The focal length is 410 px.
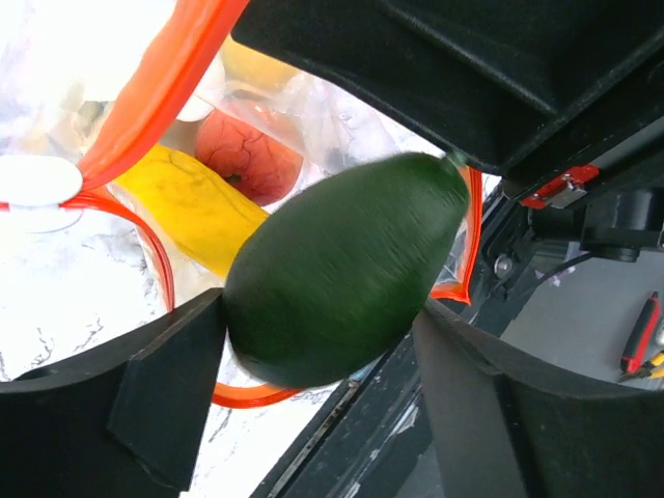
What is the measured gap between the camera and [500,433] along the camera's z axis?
7.0cm

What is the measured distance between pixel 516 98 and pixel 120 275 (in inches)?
10.41

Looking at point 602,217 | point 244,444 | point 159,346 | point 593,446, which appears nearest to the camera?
point 593,446

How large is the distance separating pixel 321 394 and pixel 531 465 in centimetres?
32.8

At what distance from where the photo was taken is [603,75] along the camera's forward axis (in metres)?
0.084

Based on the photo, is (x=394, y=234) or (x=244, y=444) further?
(x=244, y=444)

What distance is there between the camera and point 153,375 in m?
0.089

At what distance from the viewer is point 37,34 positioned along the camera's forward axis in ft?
0.775

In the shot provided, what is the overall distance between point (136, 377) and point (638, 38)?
119mm

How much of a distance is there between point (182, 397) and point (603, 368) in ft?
2.368

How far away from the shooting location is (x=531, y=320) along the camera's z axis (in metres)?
0.525

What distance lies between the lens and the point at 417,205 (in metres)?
0.109

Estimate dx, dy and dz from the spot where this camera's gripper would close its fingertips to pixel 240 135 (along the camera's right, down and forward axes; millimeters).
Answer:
(-46, -85, 76)

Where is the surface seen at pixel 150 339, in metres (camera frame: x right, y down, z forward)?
(-0.044, 0.020, 0.096)

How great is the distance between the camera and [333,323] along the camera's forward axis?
0.113 meters

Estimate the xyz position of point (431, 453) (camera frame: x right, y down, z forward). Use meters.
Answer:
(0.109, 0.226, 0.456)

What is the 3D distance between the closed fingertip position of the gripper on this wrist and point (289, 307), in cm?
3.3

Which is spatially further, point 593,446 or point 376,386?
point 376,386

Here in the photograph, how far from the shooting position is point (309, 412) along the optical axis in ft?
1.207

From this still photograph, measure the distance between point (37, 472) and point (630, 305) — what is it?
812 mm

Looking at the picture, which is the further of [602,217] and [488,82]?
[602,217]

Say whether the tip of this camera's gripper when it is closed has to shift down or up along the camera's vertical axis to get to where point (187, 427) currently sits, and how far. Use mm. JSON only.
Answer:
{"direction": "down", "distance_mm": 28}

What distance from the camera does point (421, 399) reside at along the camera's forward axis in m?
0.439

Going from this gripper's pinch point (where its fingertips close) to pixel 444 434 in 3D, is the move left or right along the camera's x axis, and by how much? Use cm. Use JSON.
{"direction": "right", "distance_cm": 3.5}

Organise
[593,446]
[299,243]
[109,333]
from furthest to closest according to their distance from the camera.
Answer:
[109,333]
[299,243]
[593,446]

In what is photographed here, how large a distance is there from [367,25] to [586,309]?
2.076 feet

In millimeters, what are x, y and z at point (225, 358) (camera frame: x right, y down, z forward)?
(-86, 82, 320)
